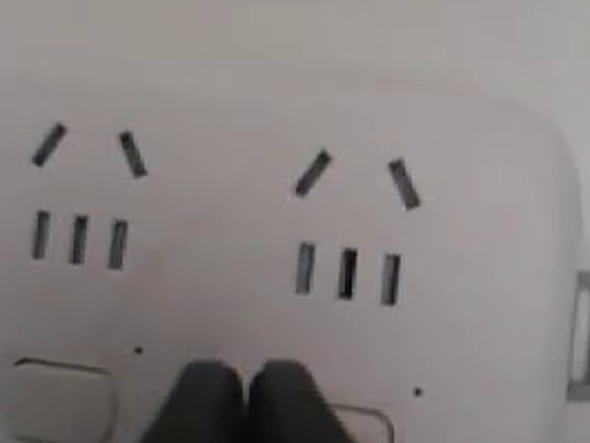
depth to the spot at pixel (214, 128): 0.157 m.
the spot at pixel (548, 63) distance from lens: 0.171 m.
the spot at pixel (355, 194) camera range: 0.154 m.
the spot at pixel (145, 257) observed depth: 0.157 m.
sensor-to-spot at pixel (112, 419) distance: 0.157 m.
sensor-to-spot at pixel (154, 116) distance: 0.158 m.
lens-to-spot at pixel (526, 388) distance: 0.149 m.
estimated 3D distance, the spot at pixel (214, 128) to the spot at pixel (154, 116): 0.009 m.
